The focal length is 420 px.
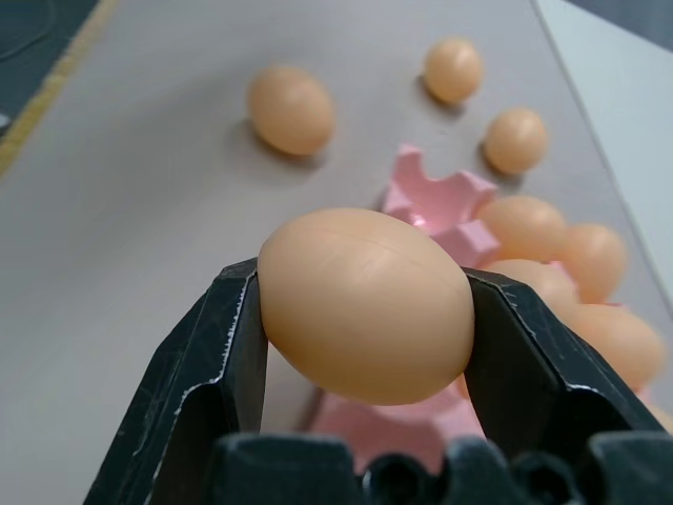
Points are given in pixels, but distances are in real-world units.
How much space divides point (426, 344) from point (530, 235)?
143mm

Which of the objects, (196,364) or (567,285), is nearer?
(196,364)

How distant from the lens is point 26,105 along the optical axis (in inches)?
7.41

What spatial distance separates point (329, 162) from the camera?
231 mm

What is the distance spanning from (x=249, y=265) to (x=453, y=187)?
0.521ft

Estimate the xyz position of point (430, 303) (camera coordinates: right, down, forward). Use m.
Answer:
(0.019, 0.010, 0.078)

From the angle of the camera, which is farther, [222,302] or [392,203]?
[392,203]

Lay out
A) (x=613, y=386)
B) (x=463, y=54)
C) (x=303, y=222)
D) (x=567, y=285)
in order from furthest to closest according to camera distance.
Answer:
1. (x=463, y=54)
2. (x=567, y=285)
3. (x=303, y=222)
4. (x=613, y=386)

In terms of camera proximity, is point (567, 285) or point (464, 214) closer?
point (567, 285)

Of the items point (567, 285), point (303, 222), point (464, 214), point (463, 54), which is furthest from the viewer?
point (463, 54)

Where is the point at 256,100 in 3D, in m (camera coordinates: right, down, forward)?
(-0.036, -0.073, 0.203)

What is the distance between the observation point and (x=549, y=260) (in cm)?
20.4

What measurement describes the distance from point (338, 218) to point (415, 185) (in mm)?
144

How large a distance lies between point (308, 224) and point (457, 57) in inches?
9.82

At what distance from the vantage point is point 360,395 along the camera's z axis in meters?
0.081

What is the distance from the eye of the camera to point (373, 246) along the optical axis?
8.1 cm

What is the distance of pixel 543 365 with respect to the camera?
0.062 meters

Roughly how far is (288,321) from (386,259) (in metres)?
0.022

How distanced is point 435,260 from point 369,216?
0.67 inches

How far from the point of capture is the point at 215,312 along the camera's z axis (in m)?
0.071

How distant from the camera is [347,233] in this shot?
84 millimetres

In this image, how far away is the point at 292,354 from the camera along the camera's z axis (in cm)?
8.2

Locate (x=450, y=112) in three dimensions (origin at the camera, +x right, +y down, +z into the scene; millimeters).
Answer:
(88, -102, 306)
